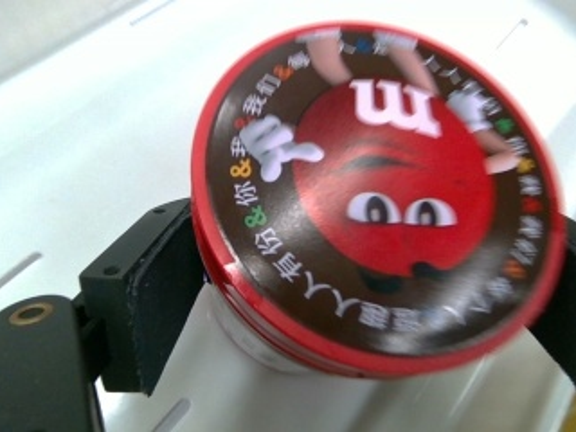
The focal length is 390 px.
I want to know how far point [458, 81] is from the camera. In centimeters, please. 7.2 cm from the camera.
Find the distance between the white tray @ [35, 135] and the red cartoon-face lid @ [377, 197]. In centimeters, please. The distance is about 13.3 cm.
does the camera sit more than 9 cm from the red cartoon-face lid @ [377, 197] no
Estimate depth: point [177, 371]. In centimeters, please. Roughly 11.7 cm.
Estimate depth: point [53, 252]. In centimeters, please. It's about 12.7 cm away.
